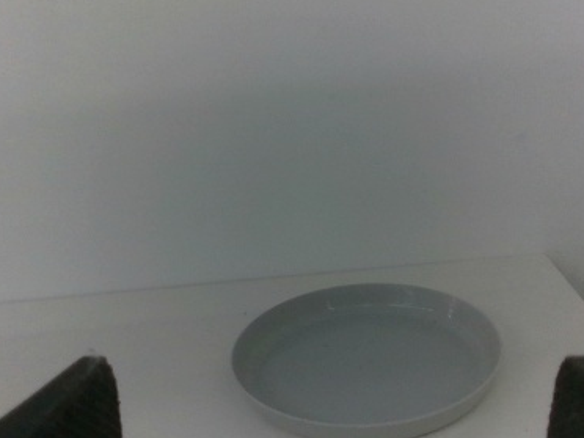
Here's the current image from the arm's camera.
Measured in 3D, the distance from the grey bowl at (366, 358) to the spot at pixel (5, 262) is 35.5 cm.
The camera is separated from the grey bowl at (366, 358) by 51.0 cm.
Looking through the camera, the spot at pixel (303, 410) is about 45.9 cm away.
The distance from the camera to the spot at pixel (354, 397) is 46.7 cm.
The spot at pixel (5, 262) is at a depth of 65.4 cm.
